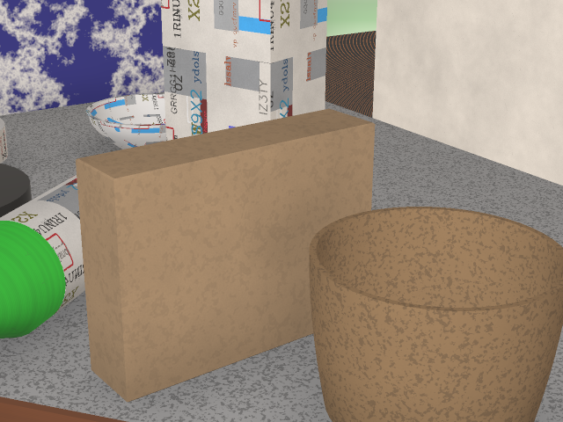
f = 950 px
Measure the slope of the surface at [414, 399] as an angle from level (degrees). 83 deg
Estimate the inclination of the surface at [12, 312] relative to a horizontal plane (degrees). 82 deg
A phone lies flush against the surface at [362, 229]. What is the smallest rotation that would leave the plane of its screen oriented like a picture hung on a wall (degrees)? 1 deg
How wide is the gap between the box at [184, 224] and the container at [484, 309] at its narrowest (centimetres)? 3 cm
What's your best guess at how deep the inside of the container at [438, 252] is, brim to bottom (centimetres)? 7 cm
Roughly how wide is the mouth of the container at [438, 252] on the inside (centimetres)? 11 cm
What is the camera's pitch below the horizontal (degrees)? 21 deg
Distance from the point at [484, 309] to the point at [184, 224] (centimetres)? 14 cm
